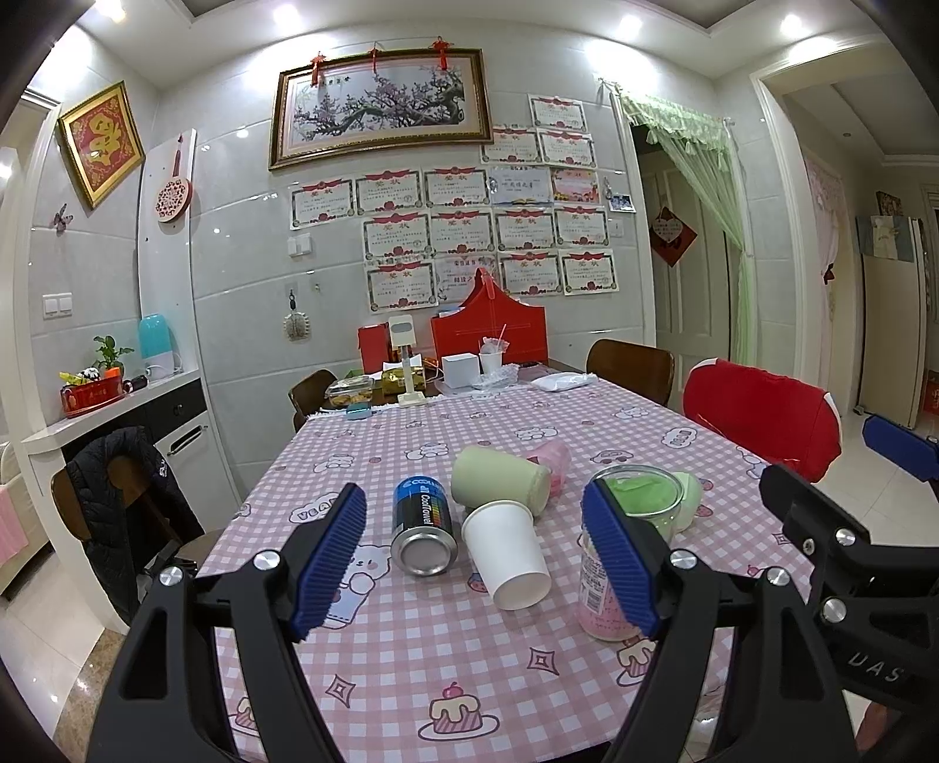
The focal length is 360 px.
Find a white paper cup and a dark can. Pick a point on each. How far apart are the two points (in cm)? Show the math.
White paper cup: pixel (500, 539), depth ≈ 30.5 cm
Dark can: pixel (425, 544), depth ≈ 32.3 cm
Difference across the image ≈ 7.1 cm
Depth difference = 32.3 − 30.5 = 1.8 cm
Straight-line distance = √(difference across the image² + depth difference²) = √(7.1² + 1.8²) = 7.3 cm
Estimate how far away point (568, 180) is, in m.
1.411
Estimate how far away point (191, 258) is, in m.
1.190
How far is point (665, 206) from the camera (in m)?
2.033
